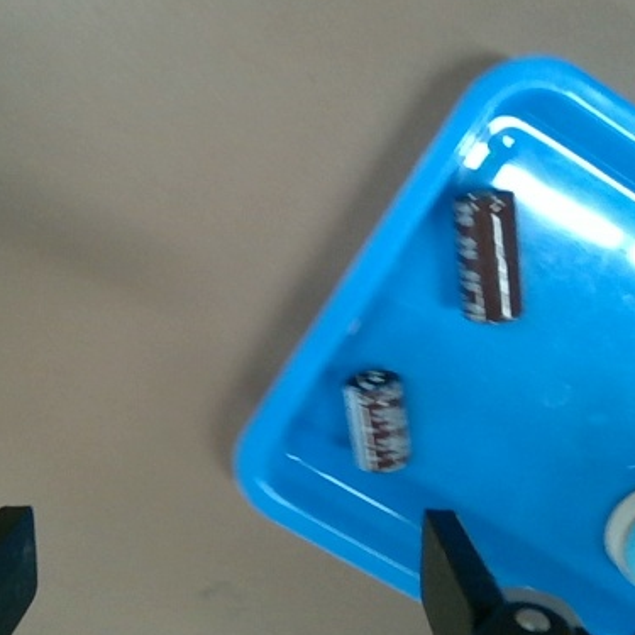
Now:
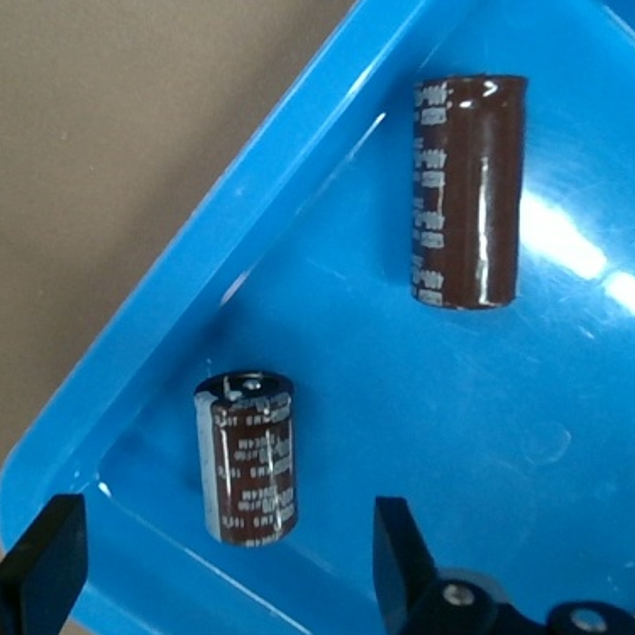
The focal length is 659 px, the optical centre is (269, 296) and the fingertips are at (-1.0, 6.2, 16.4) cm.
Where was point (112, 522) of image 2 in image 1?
[297, 471]
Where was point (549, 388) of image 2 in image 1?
[554, 361]
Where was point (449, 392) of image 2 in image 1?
[493, 370]
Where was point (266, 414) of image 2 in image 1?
[389, 395]
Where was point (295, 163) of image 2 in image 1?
[387, 257]
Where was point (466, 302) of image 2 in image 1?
[496, 319]
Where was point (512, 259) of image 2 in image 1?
[518, 292]
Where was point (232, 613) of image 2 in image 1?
[378, 517]
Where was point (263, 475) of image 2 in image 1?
[391, 429]
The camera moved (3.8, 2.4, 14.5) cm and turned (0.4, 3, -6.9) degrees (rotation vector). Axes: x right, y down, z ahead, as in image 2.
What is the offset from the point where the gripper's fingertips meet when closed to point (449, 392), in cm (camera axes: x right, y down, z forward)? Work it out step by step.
Same point in image 1: (493, 370)
Lens distortion: small
Corrected for the turn = (493, 370) rotated by (-0.4, -3, 6.9) degrees = (445, 397)
Disparity in y = 397 - 392 = 5 px, too small to triangulate
Depth by eye ≈ 21.5 cm
Right of the camera = (x - centre x) × depth / focal length = (449 - 269) × 21.5 / 659 = 5.9 cm
Down from the camera = (y - centre y) × depth / focal length = (392 - 296) × 21.5 / 659 = 3.1 cm
Offset = (right, down, depth) - fingertips = (5.9, 3.1, 21.5) - (-1.0, 6.2, 16.4) = (6.9, -3.1, 5.1) cm
Between the fingers? no
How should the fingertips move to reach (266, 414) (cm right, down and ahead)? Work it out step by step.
Same point in image 1: (389, 395)
Lens distortion: small
Corrected for the turn = (389, 395) rotated by (-0.4, -3, 6.9) degrees = (341, 410)
Disparity in x = 341 - 266 = 75 px
Pixels from centre = 341 - 269 = 72 px
Depth = (focal length × move right - pixels from centre × move ahead) / disparity = (659 × 3.8 - 72 × 14.5) / 75 = (2504.2 - 1044) / 75 = 1460.2 / 75 = 19.5 cm
Right of the camera = (x - centre x) × depth / focal length = (266 - 269) × 19.5 / 659 = -0.1 cm
Down from the camera = (y - centre y) × depth / focal length = (414 - 296) × 19.5 / 659 = 3.5 cm
Offset = (right, down, depth) - fingertips = (-0.1, 3.5, 19.5) - (-1.0, 6.2, 16.4) = (0.9, -2.7, 3.1) cm
Between the fingers? no
